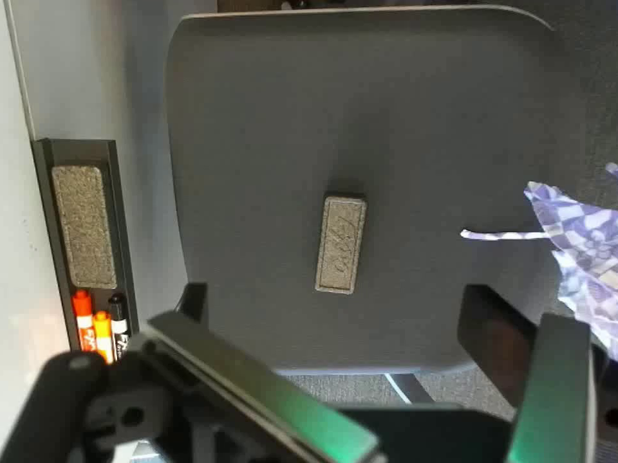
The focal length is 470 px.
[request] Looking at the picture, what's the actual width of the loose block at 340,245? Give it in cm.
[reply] 5 cm
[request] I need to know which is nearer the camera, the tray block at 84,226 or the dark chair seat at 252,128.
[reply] the tray block
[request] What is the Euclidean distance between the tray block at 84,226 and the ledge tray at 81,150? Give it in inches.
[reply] 3 in
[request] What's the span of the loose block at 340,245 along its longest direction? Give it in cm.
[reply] 13 cm
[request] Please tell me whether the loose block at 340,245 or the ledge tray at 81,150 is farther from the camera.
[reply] the loose block
